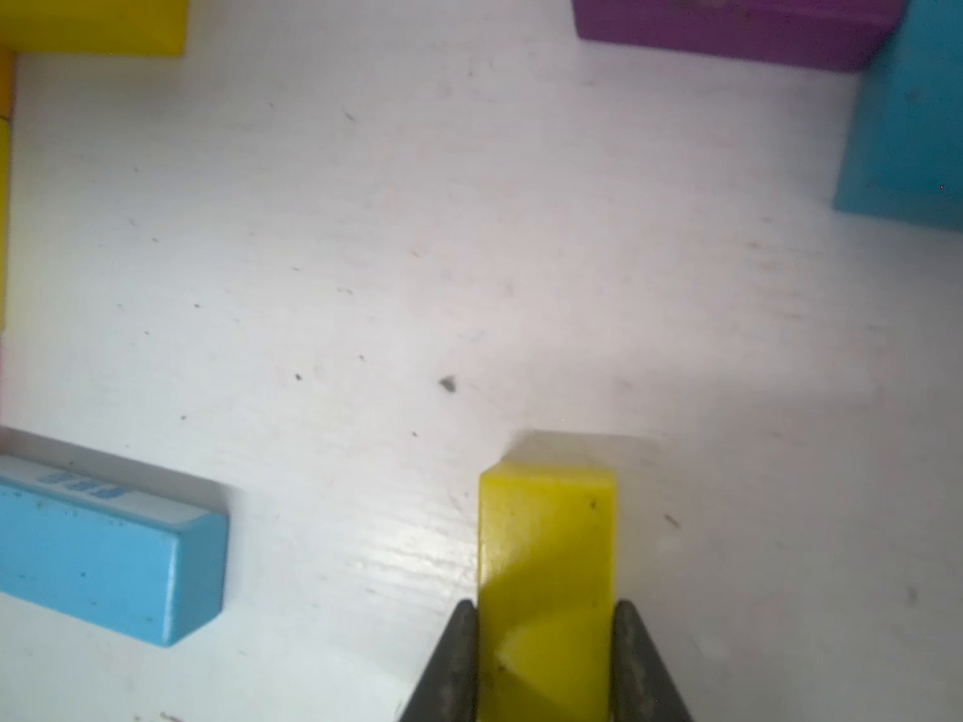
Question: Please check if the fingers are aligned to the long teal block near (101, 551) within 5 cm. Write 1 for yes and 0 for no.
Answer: 0

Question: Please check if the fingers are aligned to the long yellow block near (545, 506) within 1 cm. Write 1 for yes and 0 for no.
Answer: 0

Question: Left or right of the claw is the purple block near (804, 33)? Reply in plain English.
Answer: From what I can see, right.

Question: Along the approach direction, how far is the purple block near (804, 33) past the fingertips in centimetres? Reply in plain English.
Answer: About 3.6 cm, forward only.

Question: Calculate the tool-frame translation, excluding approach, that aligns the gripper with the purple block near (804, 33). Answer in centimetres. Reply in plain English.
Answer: Shift 4.8 cm right and 10.6 cm up.

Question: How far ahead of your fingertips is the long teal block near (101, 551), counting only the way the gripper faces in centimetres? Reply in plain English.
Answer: I'd say 1.4 cm.

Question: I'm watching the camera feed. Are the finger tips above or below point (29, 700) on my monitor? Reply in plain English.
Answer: The finger tips appear above point (29, 700) in the picture.

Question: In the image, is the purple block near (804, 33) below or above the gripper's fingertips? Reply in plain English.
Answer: In the image, the purple block near (804, 33) is above the gripper's fingertips.

